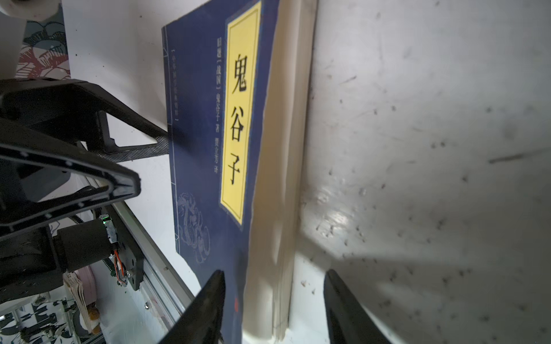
1. If only the yellow label seen at x=244, y=27 can move, must it move right to line up with the gripper?
a) No b) Yes
b)
2. If the gripper wants to steer clear of the cover seen at x=219, y=42, which way should it move laterally?
a) right b) left
a)
3. As seen in this image, should the gripper go up or down to move toward the yellow label seen at x=244, y=27?
a) down b) up
b)
